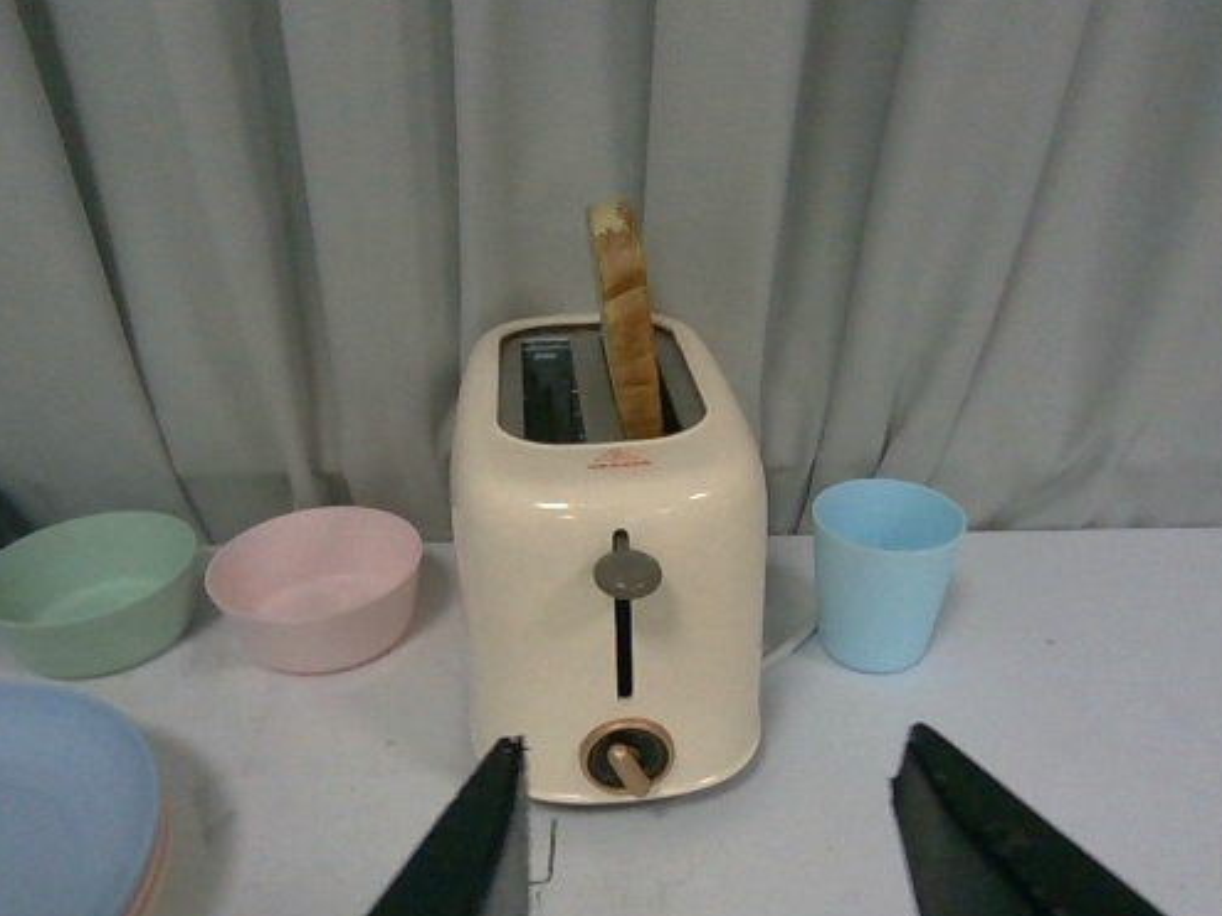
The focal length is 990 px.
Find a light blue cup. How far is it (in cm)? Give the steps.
Position in the image: (865, 593)
Edges: (889, 480), (889, 672)
Apparent size = 672 − 480 = 192 px
Real size ≈ 10.2 cm
Distance = focal length × real size / apparent size = 990 × 10.2 / 192 = 52.6 cm
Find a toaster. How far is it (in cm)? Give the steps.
Position in the image: (613, 554)
Edges: (457, 557), (764, 557)
Apparent size = 764 − 457 = 307 px
Real size ≈ 11.9 cm
Distance = focal length × real size / apparent size = 990 × 11.9 / 307 = 38.4 cm
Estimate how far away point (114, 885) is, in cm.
37.5
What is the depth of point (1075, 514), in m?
0.626
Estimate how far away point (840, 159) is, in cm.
49.3
